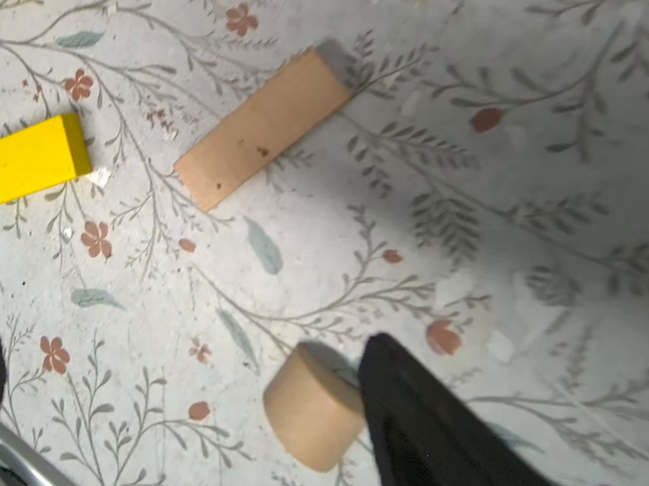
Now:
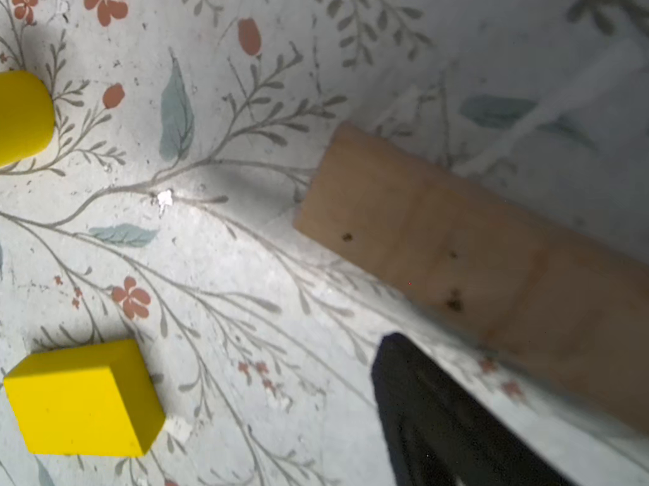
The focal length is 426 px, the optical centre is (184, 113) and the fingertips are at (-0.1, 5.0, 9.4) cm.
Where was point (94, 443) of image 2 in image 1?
[38, 180]
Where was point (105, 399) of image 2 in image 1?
[53, 140]
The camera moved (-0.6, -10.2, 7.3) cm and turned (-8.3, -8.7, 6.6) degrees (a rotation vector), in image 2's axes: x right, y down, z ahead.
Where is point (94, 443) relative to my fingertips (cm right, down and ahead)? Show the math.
Same point in image 1: (38, 180)
Lens distortion: small
With the camera's turn undone = (38, 180) rotated by (8.3, 8.7, -6.6) degrees = (113, 128)
Shift in y = 128 − 443 = -315 px
Pixels from centre = 128 − 113 = 15 px
Depth = (focal length × move down − pixels from centre × move ahead) ÷ shift = (426 × (-10.2) − 15 × 7.3) ÷ (-315) = (-4345.2 − 109.5) ÷ (-315) = -4454.7 ÷ (-315) = 14.1 cm
Right of the camera ≈ -3.0 cm
Down from the camera ≈ 10.2 cm
From the fingertips = (right, down, depth) − fingertips = (-3.0, 10.2, 14.1) − (-0.1, 5.0, 9.4) = (-2.9, 5.2, 4.7) cm
Between the fingers? no
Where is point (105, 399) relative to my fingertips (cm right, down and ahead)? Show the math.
Same point in image 1: (53, 140)
Lens distortion: small
With the camera's turn undone = (53, 140) rotated by (8.3, 8.7, -6.6) degrees = (121, 89)
Shift in y = 89 − 399 = -310 px
Pixels from centre = 89 − 113 = -24 px
Depth = (focal length × move down − pixels from centre × move ahead) ÷ shift = (426 × (-10.2) − (-24) × 7.3) ÷ (-310) = (-4345.2 − (-175.2)) ÷ (-310) = -4170 ÷ (-310) = 13.5 cm
Right of the camera ≈ -2.5 cm
Down from the camera ≈ 8.5 cm
From the fingertips = (right, down, depth) − fingertips = (-2.5, 8.5, 13.5) − (-0.1, 5.0, 9.4) = (-2.4, 3.5, 4.1) cm
Between the fingers? no
